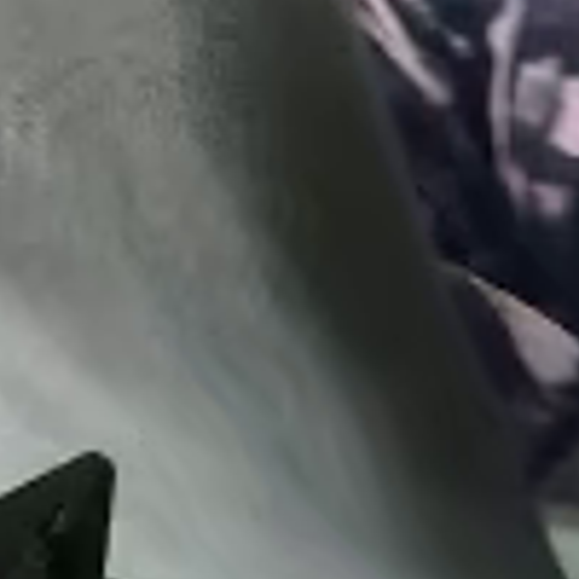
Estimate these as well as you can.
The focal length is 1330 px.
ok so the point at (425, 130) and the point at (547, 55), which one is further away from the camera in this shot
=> point at (425, 130)
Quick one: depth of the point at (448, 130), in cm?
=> 21.8
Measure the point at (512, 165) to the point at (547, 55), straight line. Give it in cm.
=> 2.5
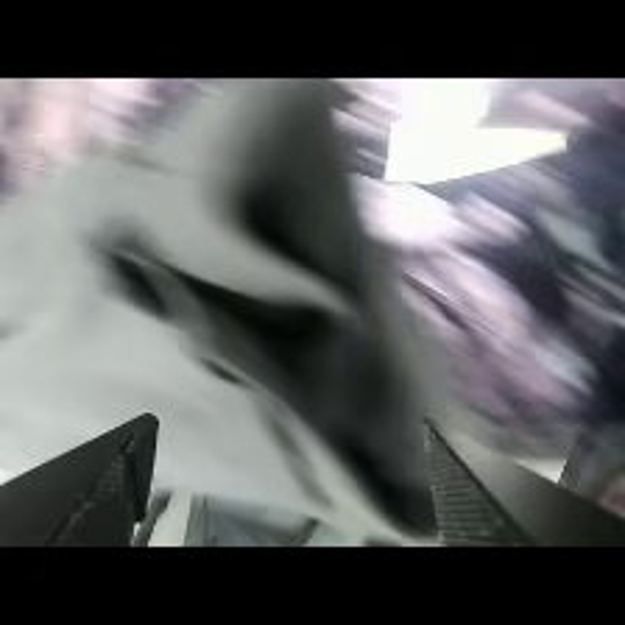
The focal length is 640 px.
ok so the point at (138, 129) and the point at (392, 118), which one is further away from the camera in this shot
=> point at (138, 129)
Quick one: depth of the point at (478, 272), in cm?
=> 21.2
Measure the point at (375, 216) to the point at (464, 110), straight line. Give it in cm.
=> 4.7
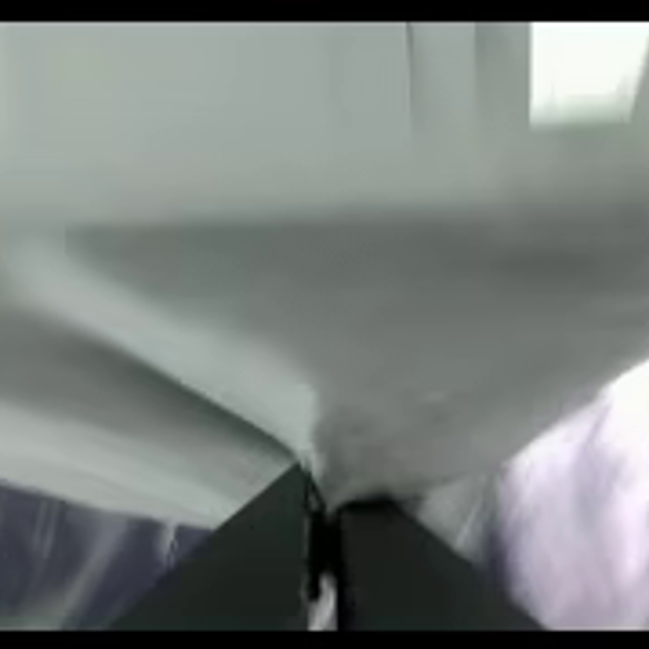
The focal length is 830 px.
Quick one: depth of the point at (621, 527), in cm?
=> 31.5
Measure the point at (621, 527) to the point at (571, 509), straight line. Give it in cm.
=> 1.9
